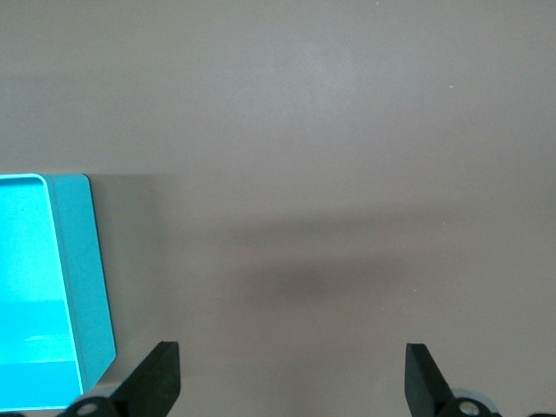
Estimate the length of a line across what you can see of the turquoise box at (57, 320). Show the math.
Actual span ≈ 32.5 cm
Opposite edges: (57, 174), (57, 407)
Span in the image = 407 - 174 = 233 px
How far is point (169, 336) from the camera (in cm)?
60.8
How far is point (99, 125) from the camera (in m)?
0.547
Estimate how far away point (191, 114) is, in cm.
54.4
